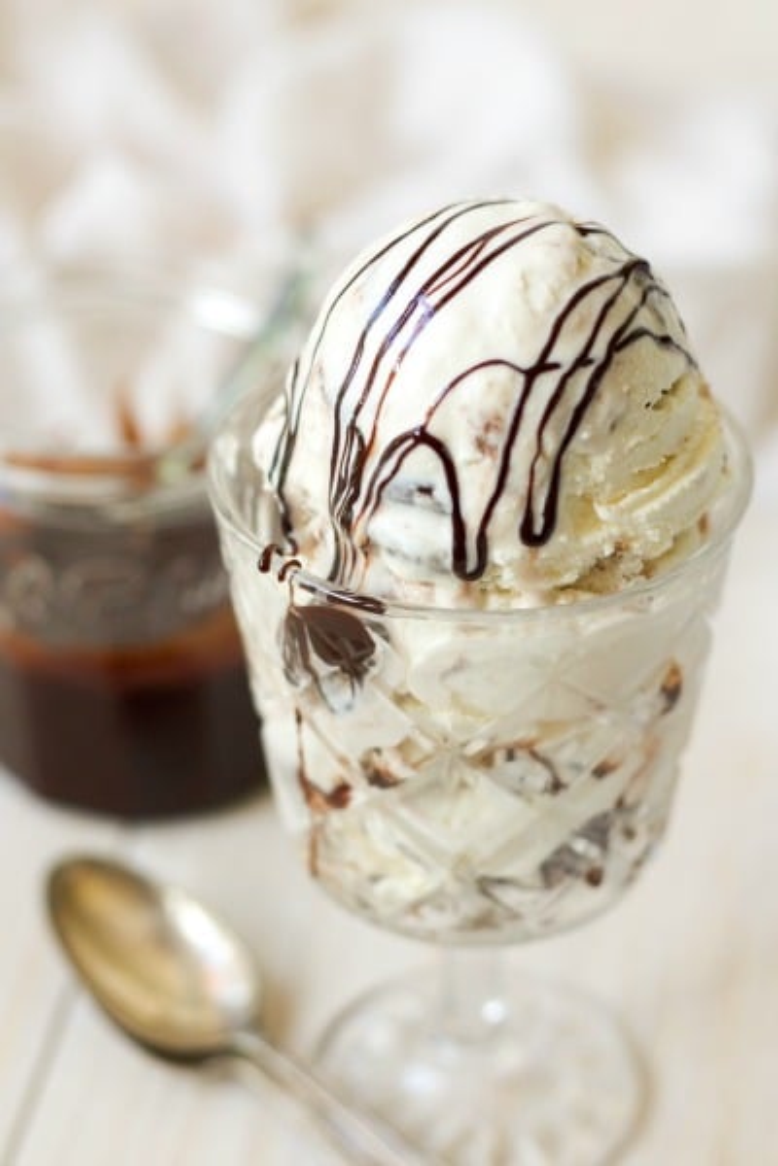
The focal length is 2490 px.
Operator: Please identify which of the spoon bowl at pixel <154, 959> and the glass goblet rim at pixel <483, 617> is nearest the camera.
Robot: The glass goblet rim
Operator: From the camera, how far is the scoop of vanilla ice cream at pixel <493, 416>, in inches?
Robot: Around 13.1 in
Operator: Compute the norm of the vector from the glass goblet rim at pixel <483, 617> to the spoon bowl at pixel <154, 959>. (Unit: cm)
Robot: Around 13.8 cm
